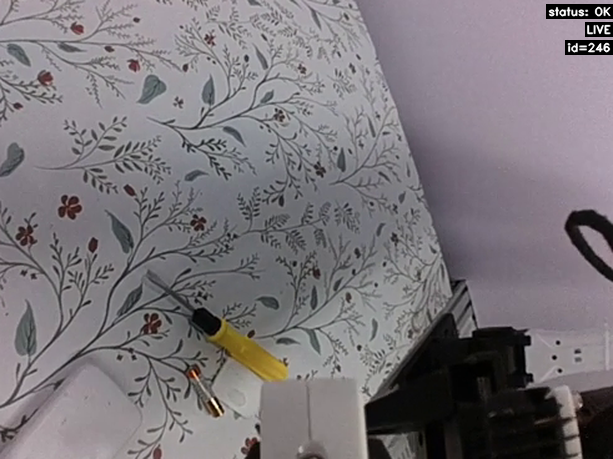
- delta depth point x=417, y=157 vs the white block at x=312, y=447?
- roughly 64.3 cm
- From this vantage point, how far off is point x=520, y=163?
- roughly 62.4 cm
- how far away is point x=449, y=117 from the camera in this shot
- roughly 67.0 cm
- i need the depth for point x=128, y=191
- roughly 28.2 cm
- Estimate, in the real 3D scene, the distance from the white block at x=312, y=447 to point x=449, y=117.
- roughly 68.2 cm
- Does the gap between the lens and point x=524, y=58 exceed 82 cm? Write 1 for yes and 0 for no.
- 0
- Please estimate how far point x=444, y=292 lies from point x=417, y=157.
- roughly 23.5 cm
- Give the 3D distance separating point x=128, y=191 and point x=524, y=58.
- roughly 60.4 cm
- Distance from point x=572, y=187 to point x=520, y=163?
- roughly 9.3 cm
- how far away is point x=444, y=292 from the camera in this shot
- roughly 65.5 cm
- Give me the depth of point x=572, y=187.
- roughly 58.5 cm
